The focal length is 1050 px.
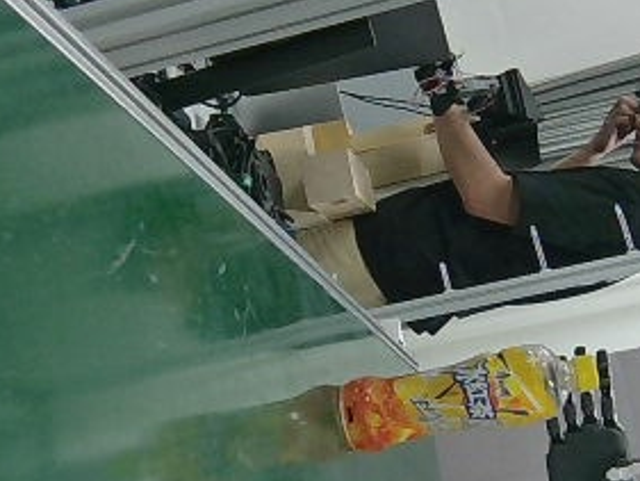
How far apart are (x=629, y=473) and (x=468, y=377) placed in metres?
0.44

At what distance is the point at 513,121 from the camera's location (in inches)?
83.00

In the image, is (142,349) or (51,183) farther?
(142,349)

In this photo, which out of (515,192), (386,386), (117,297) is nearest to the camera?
(117,297)

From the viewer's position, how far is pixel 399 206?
2.05 m

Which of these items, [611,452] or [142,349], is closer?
[142,349]

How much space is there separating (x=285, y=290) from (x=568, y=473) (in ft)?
2.24

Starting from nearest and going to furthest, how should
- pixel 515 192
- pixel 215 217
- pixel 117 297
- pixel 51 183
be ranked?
pixel 51 183
pixel 117 297
pixel 215 217
pixel 515 192

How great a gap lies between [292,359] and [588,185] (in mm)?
1274

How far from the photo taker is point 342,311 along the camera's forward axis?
101.0cm

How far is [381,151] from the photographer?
7.412 feet

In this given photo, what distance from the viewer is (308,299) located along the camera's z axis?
865 mm

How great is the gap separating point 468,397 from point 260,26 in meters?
0.41

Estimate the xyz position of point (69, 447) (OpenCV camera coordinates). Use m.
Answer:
(-0.090, 0.075, 0.376)

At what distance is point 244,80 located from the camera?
50.96 inches

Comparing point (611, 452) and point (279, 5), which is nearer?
point (279, 5)

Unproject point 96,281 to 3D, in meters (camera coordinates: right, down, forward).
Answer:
(-0.092, 0.017, 0.435)

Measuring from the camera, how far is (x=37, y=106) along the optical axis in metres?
0.42

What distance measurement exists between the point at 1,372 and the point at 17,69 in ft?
0.43

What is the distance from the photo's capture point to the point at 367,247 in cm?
204.6

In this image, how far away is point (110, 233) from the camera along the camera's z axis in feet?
1.52

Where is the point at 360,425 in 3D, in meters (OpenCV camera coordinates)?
(0.036, 0.162, 0.915)

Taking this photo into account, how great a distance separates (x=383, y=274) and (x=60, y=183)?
5.323 ft
